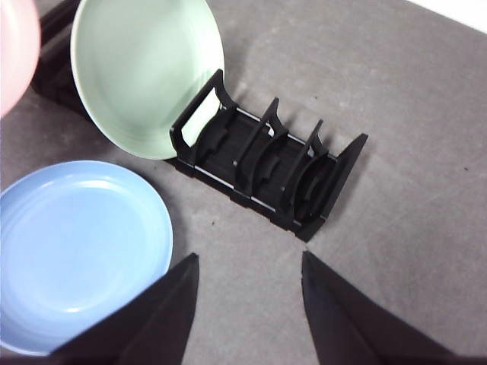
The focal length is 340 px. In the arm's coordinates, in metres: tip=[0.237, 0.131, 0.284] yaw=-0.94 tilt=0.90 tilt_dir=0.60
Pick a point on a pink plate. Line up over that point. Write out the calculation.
Pink plate: pixel (20, 30)
Spot straight below the gripper: (238, 339)
Offset right in the image ≈ -0.182 m
Offset up in the image ≈ 0.206 m
Image right, in the arm's axes = (cos(yaw), sin(yaw)) = (cos(-0.94), sin(-0.94)) = (0.590, -0.808)
Image up, in the arm's axes = (-sin(yaw), cos(yaw)) = (0.808, 0.590)
Move = offset right · image right + offset up · image up = -0.182 · (0.590, -0.808) + 0.206 · (0.808, 0.590) = (0.059, 0.269) m
Target = tip + move = (0.237, 0.131) + (0.059, 0.269) = (0.296, 0.400) m
Distance to move = √(0.059² + 0.269²) = 0.275 m
Lined up before moving (within 0.02 m)? 0.275 ≥ 0.02, so no
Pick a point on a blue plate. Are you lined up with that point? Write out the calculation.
Blue plate: pixel (87, 232)
Spot straight below the gripper: (238, 339)
Offset right in the image ≈ -0.169 m
Offset up in the image ≈ 0.105 m
Image right, in the arm's axes = (cos(yaw), sin(yaw)) = (cos(-0.94), sin(-0.94)) = (0.590, -0.808)
Image up, in the arm's axes = (-sin(yaw), cos(yaw)) = (0.808, 0.590)
Move = offset right · image right + offset up · image up = -0.169 · (0.590, -0.808) + 0.105 · (0.808, 0.590) = (-0.015, 0.199) m
Target = tip + move = (0.237, 0.131) + (-0.015, 0.199) = (0.222, 0.330) m
Distance to move = √((-0.015)² + 0.199²) = 0.200 m
Lined up (within 0.02 m)? 0.200 ≥ 0.02, so no
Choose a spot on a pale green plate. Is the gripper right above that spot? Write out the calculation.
Pale green plate: pixel (144, 55)
Spot straight below the gripper: (238, 339)
Offset right in the image ≈ -0.110 m
Offset up in the image ≈ 0.275 m
Image right, in the arm's axes = (cos(yaw), sin(yaw)) = (cos(-0.94), sin(-0.94)) = (0.590, -0.808)
Image up, in the arm's axes = (-sin(yaw), cos(yaw)) = (0.808, 0.590)
Move = offset right · image right + offset up · image up = -0.110 · (0.590, -0.808) + 0.275 · (0.808, 0.590) = (0.157, 0.251) m
Target = tip + move = (0.237, 0.131) + (0.157, 0.251) = (0.394, 0.382) m
Distance to move = √(0.157² + 0.251²) = 0.296 m
Lined up (within 0.02 m)? 0.296 ≥ 0.02, so no
